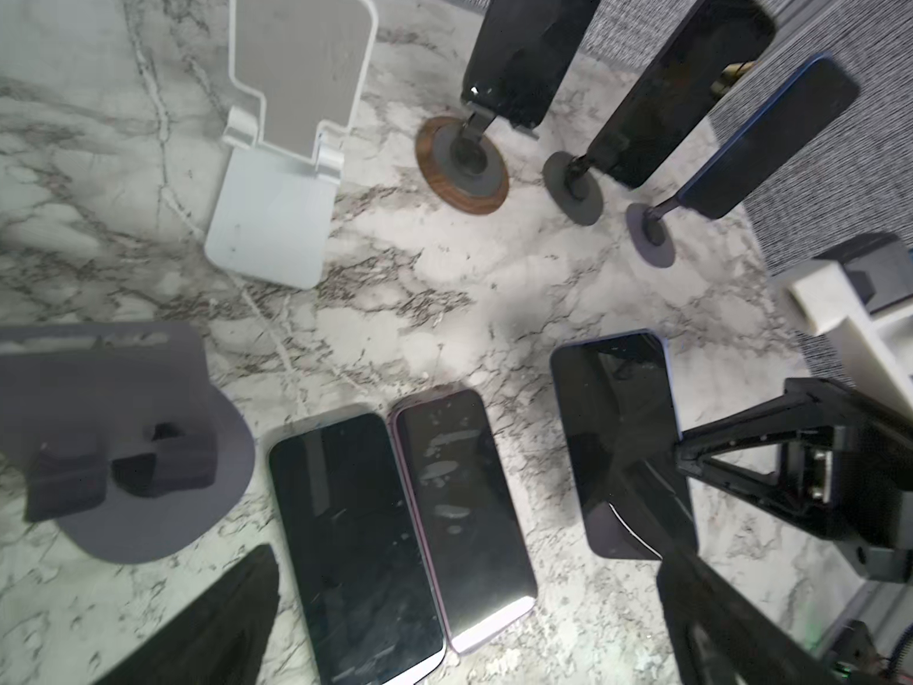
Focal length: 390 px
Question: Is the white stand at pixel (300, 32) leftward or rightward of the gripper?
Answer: Going by the photo, left.

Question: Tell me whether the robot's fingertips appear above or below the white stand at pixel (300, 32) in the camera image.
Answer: In the camera image, the robot's fingertips are below the white stand at pixel (300, 32).

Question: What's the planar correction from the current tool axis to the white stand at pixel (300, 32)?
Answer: Shift 3.2 in to the left and 5.2 in up.

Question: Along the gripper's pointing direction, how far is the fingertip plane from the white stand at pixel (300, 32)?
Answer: 7.1 in or so.

